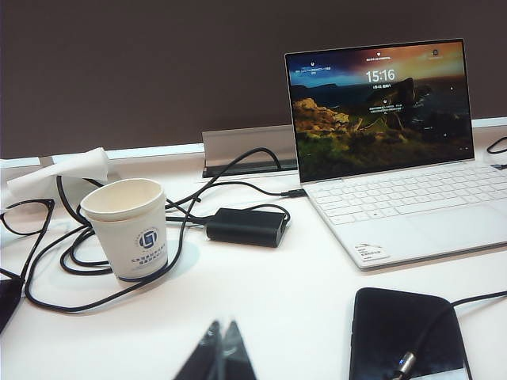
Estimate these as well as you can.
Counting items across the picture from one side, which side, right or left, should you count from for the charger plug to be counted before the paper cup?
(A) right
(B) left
(A)

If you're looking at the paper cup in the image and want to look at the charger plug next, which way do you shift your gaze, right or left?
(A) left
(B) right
(B)

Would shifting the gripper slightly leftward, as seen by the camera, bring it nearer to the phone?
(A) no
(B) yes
(A)

